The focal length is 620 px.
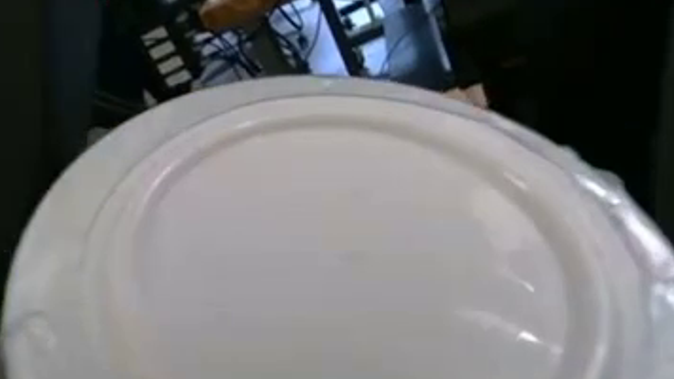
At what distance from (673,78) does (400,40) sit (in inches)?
102.05

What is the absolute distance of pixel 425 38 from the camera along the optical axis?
2.51 m

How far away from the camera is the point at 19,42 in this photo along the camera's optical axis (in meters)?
0.07

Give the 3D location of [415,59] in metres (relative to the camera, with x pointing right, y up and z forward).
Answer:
(0.275, 0.474, 2.390)

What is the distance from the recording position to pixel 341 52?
103.02 inches

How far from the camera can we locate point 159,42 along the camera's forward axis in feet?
5.28

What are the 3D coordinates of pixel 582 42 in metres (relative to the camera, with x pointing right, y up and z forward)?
(0.034, 0.020, 0.095)

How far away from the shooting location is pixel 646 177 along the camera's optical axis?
0.250 feet

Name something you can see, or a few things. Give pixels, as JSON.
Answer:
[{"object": "white lid", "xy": [362, 296]}]

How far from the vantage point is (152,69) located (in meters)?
1.64

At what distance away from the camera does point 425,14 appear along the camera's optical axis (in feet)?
8.82

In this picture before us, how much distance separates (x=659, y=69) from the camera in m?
0.08
